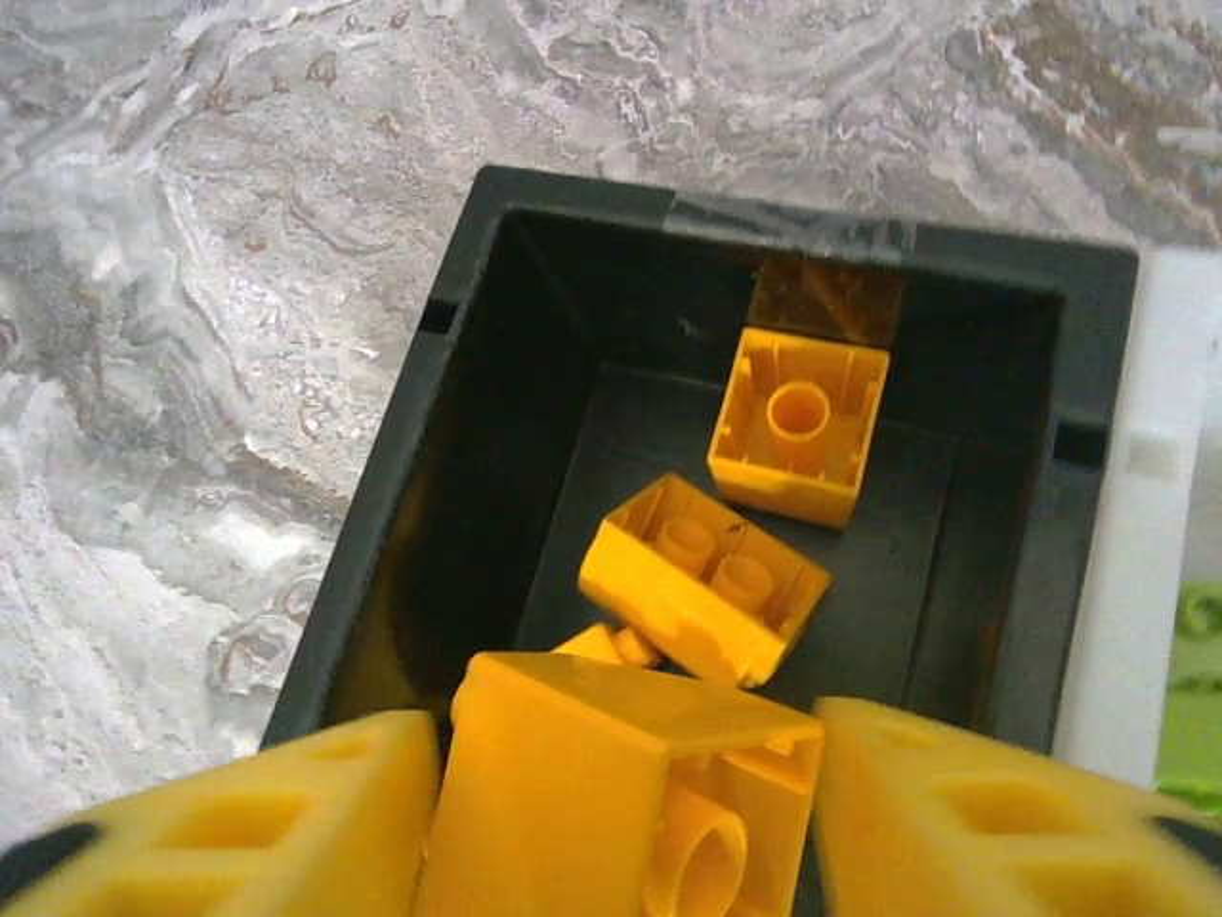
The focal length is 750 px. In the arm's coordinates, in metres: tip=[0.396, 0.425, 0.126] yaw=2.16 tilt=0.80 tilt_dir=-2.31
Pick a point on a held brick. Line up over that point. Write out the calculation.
Held brick: at (573, 734)
Spot straight below the gripper: (622, 741)
Offset right in the image ~ 0.001 m
Offset up in the image ~ 0.002 m
Image right, in the arm's axes = (cos(yaw), sin(yaw)) = (cos(2.16), sin(2.16)) = (-0.556, 0.831)
Image up, in the arm's axes = (-sin(yaw), cos(yaw)) = (-0.831, -0.556)
Move = offset right * image right + offset up * image up = 0.001 * (-0.556, 0.831) + 0.002 * (-0.831, -0.556) = (-0.002, 0.000) m
Goal = tip + move = (0.396, 0.425) + (-0.002, 0.000) = (0.394, 0.425) m
Distance to move = sqrt((-0.002)**2 + 0.000**2) = 0.002 m
Lined up to begin with (within 0.02 m)? 0.002 < 0.02, so yes
